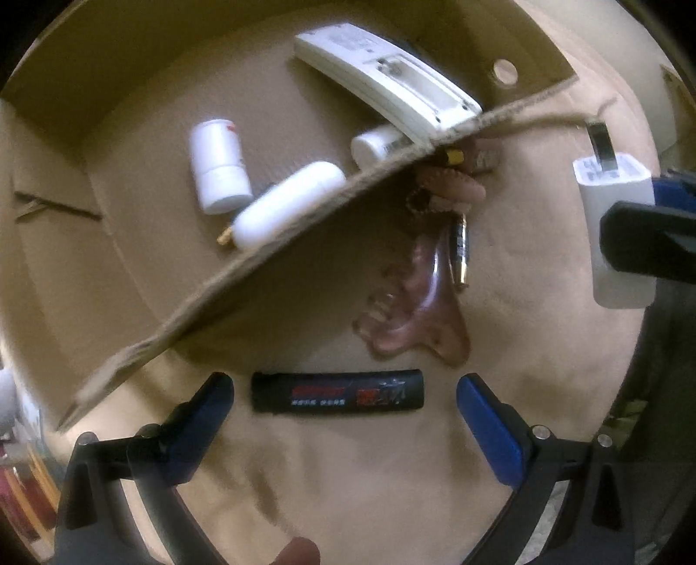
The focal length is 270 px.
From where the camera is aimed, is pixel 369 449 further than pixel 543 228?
No

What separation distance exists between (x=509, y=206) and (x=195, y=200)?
7.87 inches

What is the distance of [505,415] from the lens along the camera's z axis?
7.2 centimetres

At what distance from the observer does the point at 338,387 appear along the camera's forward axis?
124mm

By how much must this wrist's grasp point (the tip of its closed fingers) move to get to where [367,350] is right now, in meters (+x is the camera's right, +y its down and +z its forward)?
(0.012, -0.007, 0.003)

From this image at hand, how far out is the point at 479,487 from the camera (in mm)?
121

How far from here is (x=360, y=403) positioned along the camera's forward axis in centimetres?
12.4

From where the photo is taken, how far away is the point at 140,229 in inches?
4.89

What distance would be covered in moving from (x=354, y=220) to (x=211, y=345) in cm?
10.4

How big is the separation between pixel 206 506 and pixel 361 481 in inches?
4.08

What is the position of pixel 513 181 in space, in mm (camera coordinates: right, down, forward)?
(123, -84, 154)

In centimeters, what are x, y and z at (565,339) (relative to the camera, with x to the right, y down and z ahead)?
(15.2, 3.0, 13.7)

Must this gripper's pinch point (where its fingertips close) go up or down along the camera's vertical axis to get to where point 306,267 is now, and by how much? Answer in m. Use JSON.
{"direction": "up", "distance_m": 0.049}

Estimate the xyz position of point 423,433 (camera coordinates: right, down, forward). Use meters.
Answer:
(0.042, 0.075, 0.127)

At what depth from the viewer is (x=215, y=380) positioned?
9.4 centimetres

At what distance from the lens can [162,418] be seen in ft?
0.403

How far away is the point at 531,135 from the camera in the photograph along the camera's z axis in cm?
16.4

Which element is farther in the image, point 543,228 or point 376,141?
point 543,228

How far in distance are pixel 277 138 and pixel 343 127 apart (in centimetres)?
4.1

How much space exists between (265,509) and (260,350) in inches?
3.94

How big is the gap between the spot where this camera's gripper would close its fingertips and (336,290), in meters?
0.038

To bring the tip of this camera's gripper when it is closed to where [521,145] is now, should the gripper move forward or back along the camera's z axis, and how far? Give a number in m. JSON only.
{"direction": "forward", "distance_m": 0.030}

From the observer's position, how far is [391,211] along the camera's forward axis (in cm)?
14.6

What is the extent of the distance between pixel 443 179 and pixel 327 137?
0.073m
